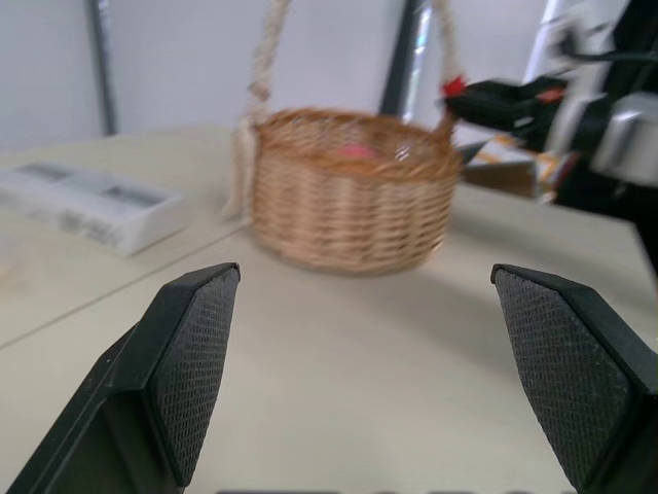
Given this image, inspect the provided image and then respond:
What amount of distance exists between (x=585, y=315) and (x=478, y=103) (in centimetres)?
31.1

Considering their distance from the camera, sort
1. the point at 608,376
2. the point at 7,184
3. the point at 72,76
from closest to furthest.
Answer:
the point at 608,376, the point at 7,184, the point at 72,76

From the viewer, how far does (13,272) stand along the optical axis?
298 mm

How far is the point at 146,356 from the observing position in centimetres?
6.1

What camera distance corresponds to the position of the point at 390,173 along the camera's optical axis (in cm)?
30.0

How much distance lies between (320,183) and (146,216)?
0.518 feet

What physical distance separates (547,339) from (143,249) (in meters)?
0.335

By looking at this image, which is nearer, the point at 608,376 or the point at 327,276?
the point at 608,376

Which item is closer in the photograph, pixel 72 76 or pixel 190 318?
pixel 190 318

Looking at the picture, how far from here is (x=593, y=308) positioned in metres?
0.072

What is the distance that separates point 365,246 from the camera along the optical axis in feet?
1.065

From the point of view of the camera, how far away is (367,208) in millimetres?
310

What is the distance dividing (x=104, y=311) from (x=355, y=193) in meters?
0.192

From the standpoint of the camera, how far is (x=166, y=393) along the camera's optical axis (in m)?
0.062

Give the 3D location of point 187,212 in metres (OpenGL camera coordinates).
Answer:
(-0.147, 0.037, -0.422)

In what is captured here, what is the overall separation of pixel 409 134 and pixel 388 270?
17.5 centimetres

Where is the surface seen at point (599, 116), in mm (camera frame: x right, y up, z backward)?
(207, 101, -307)

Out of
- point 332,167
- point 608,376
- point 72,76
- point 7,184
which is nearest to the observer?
point 608,376

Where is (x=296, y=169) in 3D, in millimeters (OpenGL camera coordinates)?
(-25, 60, -308)

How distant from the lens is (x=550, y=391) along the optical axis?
0.078 metres

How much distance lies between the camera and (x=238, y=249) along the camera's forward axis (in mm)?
360

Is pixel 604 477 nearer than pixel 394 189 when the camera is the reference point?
Yes

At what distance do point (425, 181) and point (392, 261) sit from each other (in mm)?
71
